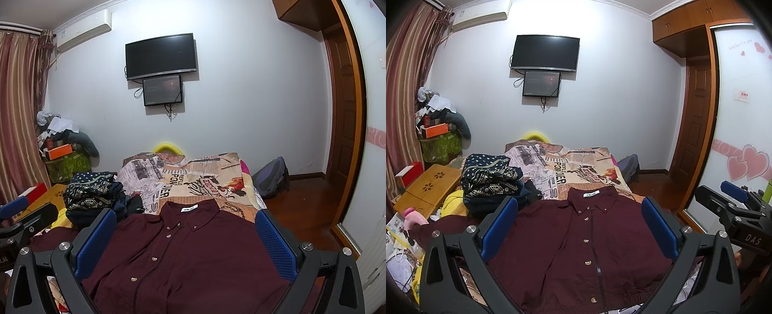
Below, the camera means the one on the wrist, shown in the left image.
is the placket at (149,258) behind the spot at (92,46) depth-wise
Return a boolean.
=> false
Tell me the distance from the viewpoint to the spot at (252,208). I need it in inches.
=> around 23.5 in
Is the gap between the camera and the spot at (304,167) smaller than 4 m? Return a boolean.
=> true
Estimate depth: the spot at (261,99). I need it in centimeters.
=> around 161.4 cm
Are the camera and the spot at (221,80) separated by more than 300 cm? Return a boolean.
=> false
